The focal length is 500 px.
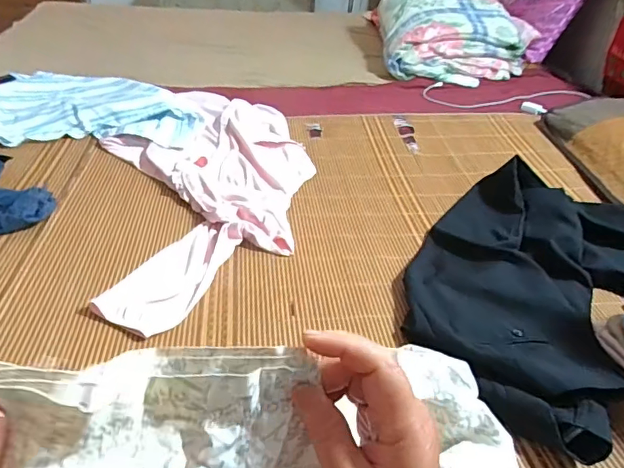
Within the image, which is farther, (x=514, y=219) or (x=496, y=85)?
(x=496, y=85)

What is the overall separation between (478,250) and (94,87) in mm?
927

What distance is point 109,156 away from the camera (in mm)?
998

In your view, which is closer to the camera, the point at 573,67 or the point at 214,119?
the point at 214,119

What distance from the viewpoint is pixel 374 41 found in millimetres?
1815

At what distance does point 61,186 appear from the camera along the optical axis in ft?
2.940

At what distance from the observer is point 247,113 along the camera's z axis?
1176 millimetres

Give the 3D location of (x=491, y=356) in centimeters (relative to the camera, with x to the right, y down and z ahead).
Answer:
(20.8, 14.2, 57.9)

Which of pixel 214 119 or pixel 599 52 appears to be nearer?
pixel 214 119

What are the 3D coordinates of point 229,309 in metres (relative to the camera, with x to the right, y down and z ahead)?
(-0.114, 0.103, 0.688)

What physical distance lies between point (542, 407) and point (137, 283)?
531 mm

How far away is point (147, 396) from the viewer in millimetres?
277

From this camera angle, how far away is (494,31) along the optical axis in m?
1.492

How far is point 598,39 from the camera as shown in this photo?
5.352ft

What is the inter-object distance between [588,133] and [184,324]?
3.264 feet

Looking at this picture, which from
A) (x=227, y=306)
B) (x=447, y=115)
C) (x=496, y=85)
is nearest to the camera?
(x=227, y=306)

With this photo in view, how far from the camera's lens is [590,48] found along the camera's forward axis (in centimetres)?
167.1

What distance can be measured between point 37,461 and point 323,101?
3.827 feet

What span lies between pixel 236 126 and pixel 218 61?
0.651 m

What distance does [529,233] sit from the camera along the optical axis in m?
0.861

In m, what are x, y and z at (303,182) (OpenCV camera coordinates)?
(-0.018, -0.103, 0.993)

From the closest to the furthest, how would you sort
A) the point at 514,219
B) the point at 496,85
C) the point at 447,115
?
the point at 514,219 → the point at 447,115 → the point at 496,85

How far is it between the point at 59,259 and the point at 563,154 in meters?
1.054
